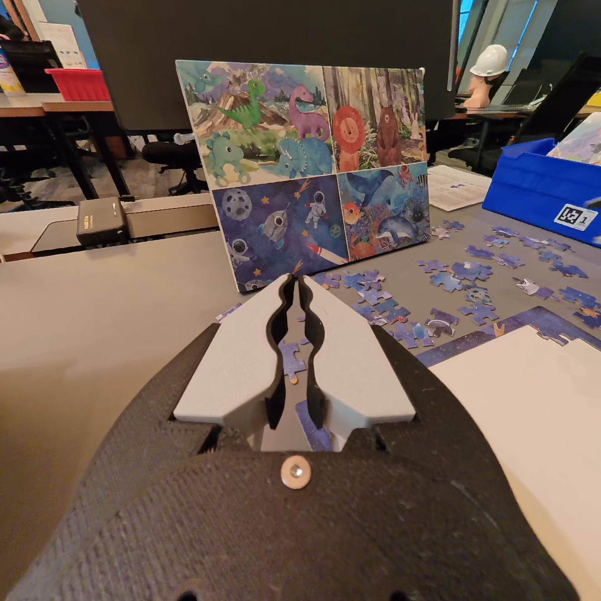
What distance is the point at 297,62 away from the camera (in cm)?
28.2

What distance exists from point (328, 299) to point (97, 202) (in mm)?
500

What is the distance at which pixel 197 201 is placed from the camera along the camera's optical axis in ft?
1.624

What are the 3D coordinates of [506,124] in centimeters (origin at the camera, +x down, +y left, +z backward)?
(-139.5, -163.4, -200.1)

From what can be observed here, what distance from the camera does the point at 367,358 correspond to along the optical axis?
0.266ft

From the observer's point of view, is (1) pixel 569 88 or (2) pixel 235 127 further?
(1) pixel 569 88

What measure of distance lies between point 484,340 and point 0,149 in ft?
7.850

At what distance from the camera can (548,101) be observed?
4.747 ft

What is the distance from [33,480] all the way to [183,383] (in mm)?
177

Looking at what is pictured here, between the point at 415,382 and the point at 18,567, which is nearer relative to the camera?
the point at 415,382

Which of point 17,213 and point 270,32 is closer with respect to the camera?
point 270,32

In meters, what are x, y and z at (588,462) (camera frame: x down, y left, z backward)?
(0.108, -0.194, -0.169)

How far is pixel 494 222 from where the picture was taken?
451mm

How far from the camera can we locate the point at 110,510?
0.048m

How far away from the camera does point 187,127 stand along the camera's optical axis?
25.3 cm

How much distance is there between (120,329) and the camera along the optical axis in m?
0.246

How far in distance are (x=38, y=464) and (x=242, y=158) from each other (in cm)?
29.1

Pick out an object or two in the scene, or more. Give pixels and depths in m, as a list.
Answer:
- grey table [97, 309]: 0.266 m
